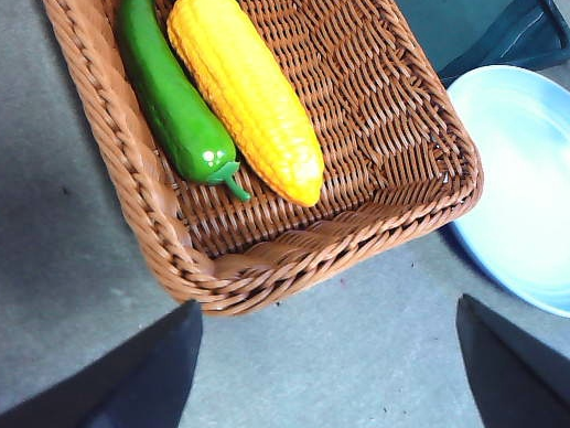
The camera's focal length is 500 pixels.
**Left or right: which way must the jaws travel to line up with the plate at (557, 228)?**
right

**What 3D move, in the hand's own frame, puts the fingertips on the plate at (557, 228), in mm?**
right by 178, down by 98 and forward by 259

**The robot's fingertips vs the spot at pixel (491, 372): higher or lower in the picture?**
higher

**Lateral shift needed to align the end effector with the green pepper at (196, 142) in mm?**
left by 72

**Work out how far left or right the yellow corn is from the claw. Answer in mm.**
left by 55

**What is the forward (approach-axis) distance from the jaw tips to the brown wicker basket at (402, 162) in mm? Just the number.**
208

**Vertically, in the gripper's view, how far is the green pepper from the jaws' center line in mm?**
up by 2

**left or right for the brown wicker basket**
right

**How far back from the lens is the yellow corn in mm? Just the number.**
273

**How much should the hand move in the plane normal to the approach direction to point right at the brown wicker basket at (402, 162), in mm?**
right by 46 and down by 27

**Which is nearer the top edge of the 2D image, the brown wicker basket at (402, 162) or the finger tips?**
the brown wicker basket at (402, 162)

